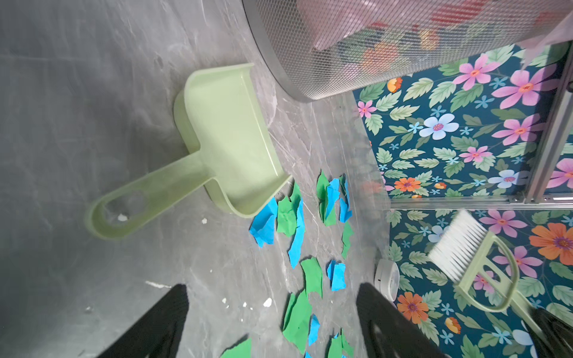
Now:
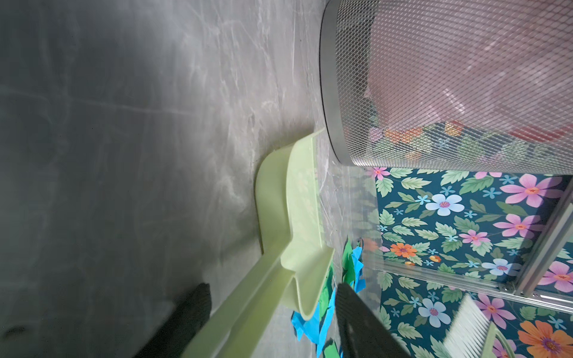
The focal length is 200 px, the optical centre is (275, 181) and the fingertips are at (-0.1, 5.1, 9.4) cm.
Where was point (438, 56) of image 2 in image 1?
out of view
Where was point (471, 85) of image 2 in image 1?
out of view
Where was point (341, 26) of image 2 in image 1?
out of view
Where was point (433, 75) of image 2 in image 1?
out of view
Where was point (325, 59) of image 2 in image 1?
out of view
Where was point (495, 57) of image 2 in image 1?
out of view
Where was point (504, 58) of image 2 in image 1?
out of view
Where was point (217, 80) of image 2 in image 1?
[108, 30]
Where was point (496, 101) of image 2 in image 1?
out of view
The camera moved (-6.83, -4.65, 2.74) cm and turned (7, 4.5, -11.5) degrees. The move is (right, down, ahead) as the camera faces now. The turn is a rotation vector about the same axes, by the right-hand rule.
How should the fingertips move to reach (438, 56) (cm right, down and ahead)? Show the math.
Match in image 1: out of view, so can't triangulate
Depth by eye ≈ 16.6 cm
Right of the camera ≈ 13.6 cm
Down from the camera ≈ -9.7 cm
Offset = (right, down, depth) - fingertips = (13.6, -9.7, 16.6) - (-0.1, 5.1, 9.4) = (13.7, -14.8, 7.2) cm
Would closing now pinch that exact spot? no
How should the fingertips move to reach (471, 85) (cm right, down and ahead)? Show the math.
Match in image 1: out of view, so can't triangulate
Depth by eye ≈ 16.1 cm
Right of the camera ≈ 15.9 cm
Down from the camera ≈ -7.2 cm
Offset = (right, down, depth) - fingertips = (15.9, -7.2, 16.1) - (-0.1, 5.1, 9.4) = (16.0, -12.3, 6.7) cm
Would closing now pinch that exact spot? no
